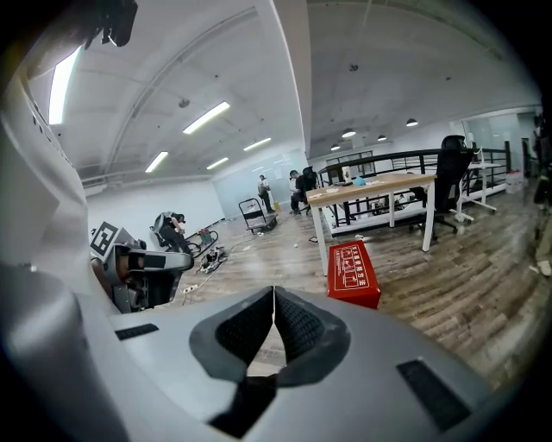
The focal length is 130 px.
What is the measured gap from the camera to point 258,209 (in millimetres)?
2963

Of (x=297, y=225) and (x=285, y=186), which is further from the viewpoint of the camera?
(x=285, y=186)

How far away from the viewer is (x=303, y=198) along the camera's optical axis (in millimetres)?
3307

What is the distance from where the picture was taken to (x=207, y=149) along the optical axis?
196.09 inches

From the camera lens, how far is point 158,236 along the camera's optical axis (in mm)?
3801

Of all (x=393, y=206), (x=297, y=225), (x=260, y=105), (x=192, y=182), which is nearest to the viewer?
(x=393, y=206)

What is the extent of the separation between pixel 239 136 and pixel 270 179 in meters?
2.388

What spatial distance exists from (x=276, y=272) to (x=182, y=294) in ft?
4.602

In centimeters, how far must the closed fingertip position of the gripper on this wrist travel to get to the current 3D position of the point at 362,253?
61.4

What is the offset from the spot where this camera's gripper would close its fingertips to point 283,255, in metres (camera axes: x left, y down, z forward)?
(-0.127, 0.392, 1.712)

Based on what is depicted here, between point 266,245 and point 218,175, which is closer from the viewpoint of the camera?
point 266,245

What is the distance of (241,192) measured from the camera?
6.239 m

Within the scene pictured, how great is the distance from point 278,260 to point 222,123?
4717 millimetres

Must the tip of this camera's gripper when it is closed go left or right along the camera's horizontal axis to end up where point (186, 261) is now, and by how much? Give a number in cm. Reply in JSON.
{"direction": "left", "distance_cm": 13.0}

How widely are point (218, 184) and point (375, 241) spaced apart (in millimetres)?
6908

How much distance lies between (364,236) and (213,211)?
654.9cm

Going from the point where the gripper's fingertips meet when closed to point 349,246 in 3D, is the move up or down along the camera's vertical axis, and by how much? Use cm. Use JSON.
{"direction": "down", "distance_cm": 6.4}

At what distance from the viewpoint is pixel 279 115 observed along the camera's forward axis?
13.226 feet

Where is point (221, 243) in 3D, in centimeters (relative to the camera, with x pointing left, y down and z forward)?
(142.5, 48.8, 330.8)

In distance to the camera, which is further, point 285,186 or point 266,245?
point 285,186

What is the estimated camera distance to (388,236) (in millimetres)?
1380

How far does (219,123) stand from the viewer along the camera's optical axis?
11.741 feet

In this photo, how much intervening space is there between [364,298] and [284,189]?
232.72 inches

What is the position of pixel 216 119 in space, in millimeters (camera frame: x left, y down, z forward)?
(1853, -3363, 3308)

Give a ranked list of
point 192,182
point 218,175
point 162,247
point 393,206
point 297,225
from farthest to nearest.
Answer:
point 218,175 → point 192,182 → point 162,247 → point 297,225 → point 393,206

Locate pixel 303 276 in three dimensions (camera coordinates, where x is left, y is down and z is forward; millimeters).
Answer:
(-296, 546, 1300)

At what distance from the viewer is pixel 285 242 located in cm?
223.0
